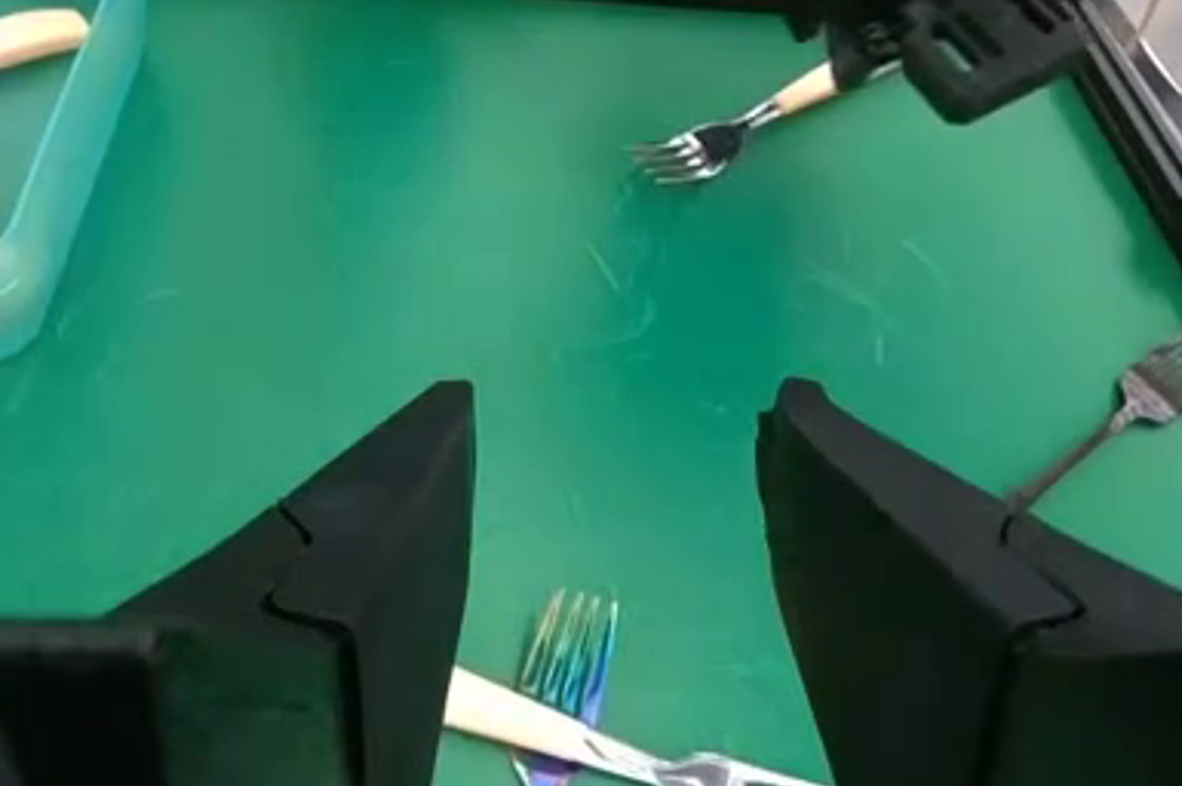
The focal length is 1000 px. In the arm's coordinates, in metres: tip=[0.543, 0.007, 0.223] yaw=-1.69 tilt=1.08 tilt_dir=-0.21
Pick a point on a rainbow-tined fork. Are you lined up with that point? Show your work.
Rainbow-tined fork: pixel (566, 627)
Where the gripper would land if it went straight down: below the picture
Error right in the picture: about 0.039 m
Error up in the picture: about 0.057 m
Picture right, in the arm's axes = (cos(yaw), sin(yaw)) = (cos(-1.69), sin(-1.69)) = (-0.119, -0.993)
Picture up, in the arm's axes = (-sin(yaw), cos(yaw)) = (0.993, -0.119)
Move = error right * picture right + error up * picture up = 0.039 * (-0.119, -0.993) + 0.057 * (0.993, -0.119) = (0.052, -0.046) m
Target = tip + move = (0.543, 0.007) + (0.052, -0.046) = (0.595, -0.039) m
Length of the move = sqrt(0.052^2 + (-0.046)^2) = 0.069 m
Lined up (within 0.02 m)? 0.069 >= 0.02, so no
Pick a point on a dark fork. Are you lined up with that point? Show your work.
Dark fork: pixel (1125, 412)
Where the gripper would land if it went straight down: below the picture
Error right in the picture: about 0.271 m
Error up in the picture: about 0.156 m
Picture right, in the arm's axes = (cos(yaw), sin(yaw)) = (cos(-1.69), sin(-1.69)) = (-0.119, -0.993)
Picture up, in the arm's axes = (-sin(yaw), cos(yaw)) = (0.993, -0.119)
Move = error right * picture right + error up * picture up = 0.271 * (-0.119, -0.993) + 0.156 * (0.993, -0.119) = (0.123, -0.288) m
Target = tip + move = (0.543, 0.007) + (0.123, -0.288) = (0.666, -0.281) m
Length of the move = sqrt(0.123^2 + (-0.288)^2) = 0.313 m
Lined up (within 0.02 m)? 0.313 >= 0.02, so no
